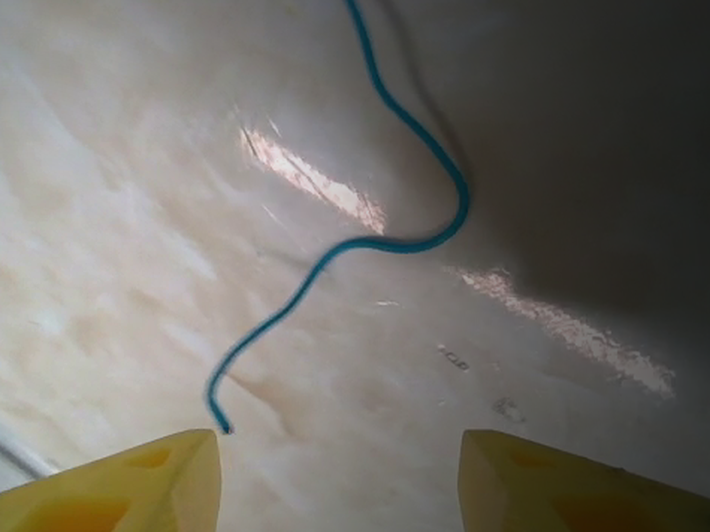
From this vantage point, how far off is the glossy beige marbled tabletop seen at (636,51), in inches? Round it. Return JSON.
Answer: {"value_in": 4}
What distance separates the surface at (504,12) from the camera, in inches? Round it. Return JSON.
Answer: {"value_in": 4}
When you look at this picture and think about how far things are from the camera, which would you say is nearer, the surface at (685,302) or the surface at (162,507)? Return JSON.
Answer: {"value": "surface at (162,507)"}
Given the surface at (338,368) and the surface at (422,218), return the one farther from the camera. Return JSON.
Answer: {"value": "surface at (338,368)"}
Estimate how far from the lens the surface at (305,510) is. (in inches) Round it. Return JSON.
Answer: {"value_in": 7}
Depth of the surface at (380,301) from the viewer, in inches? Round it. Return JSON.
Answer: {"value_in": 5}
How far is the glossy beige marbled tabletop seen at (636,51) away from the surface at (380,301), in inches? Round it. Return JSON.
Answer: {"value_in": 3}
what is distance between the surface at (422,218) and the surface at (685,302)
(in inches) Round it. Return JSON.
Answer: {"value_in": 2}
